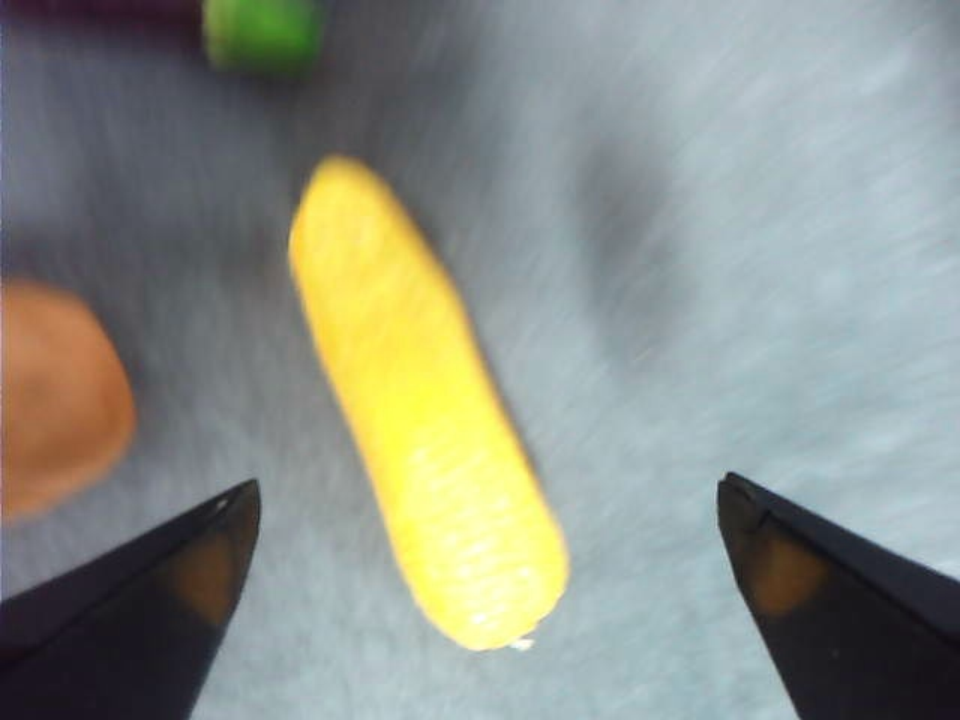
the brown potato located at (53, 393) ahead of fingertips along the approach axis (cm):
2.1
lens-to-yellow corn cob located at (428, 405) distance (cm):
17.1
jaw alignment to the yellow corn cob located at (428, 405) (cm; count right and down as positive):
-1.6, -0.1
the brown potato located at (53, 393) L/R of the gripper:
left
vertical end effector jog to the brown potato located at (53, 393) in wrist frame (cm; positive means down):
-1.4
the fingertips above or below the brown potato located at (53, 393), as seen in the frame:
below
